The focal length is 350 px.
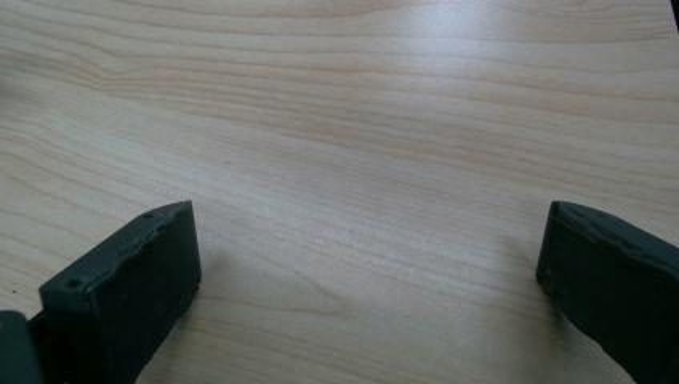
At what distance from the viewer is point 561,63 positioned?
5.24 inches

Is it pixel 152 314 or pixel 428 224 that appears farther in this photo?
pixel 428 224

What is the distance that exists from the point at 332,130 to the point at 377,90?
24mm

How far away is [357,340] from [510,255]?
5.0 cm

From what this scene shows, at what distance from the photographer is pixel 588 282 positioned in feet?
0.229

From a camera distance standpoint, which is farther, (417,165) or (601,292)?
(417,165)

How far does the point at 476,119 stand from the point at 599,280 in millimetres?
69

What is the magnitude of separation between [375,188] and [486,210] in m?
0.034

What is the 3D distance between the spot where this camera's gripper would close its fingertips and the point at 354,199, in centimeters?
0.8

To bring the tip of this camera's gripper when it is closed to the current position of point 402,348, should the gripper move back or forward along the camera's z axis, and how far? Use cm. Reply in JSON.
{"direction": "back", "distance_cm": 2.4}

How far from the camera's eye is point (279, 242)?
102 millimetres

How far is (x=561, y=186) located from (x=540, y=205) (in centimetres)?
1.1

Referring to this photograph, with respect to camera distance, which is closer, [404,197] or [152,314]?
[152,314]

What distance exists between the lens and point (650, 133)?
0.388 ft

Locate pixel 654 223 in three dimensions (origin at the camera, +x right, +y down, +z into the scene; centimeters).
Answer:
(9.5, 0.9, 10.4)

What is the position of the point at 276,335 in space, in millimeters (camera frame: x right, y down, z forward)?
(-16, 37, 90)

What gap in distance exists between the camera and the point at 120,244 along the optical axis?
0.064m

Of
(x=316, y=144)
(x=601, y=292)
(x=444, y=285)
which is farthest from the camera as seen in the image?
(x=316, y=144)

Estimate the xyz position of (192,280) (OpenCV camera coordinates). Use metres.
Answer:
(-0.038, 0.023, 0.090)

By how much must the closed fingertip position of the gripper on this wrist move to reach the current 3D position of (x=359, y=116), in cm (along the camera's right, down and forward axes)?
(-0.2, -3.3, 0.9)

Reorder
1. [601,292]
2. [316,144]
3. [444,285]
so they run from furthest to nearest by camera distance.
[316,144] > [444,285] > [601,292]

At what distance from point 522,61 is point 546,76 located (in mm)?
10

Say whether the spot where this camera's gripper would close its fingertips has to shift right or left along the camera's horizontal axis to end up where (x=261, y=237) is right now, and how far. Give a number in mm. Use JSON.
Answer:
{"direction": "left", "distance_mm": 31}

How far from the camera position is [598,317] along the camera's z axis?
0.068m

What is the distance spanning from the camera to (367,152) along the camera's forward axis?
0.115 m

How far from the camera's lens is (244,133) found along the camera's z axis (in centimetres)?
11.9

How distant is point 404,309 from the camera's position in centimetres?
9.3
